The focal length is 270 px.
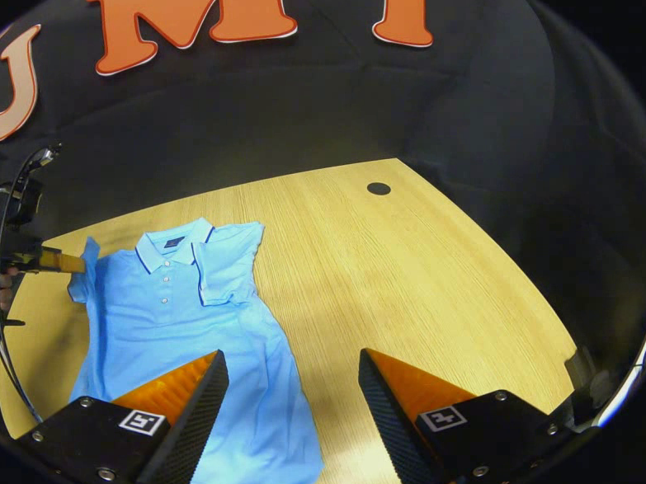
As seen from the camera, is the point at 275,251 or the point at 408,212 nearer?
the point at 275,251

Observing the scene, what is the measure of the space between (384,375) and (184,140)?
0.535 metres

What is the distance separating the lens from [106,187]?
17.35 inches

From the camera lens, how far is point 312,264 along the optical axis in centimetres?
39.4

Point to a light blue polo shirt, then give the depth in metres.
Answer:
(178, 328), 0.298 metres

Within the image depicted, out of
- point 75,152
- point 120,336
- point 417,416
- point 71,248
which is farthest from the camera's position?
point 71,248

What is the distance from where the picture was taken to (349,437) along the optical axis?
0.199 metres

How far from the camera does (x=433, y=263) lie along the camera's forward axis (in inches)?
15.12

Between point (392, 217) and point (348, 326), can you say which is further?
point (392, 217)

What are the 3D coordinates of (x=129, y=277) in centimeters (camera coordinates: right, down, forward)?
(-33.2, 7.1, 36.4)

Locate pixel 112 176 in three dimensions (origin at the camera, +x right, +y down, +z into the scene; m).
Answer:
(-0.452, -0.169, 0.424)

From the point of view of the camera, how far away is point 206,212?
1.692ft

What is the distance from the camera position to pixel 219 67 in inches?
12.98

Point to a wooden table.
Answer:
[417,270]

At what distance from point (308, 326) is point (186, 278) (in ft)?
0.693

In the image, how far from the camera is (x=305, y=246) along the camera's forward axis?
0.427 m

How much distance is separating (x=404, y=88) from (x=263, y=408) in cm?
67.3

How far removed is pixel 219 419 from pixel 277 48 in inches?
24.02

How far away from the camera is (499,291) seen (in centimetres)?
33.1
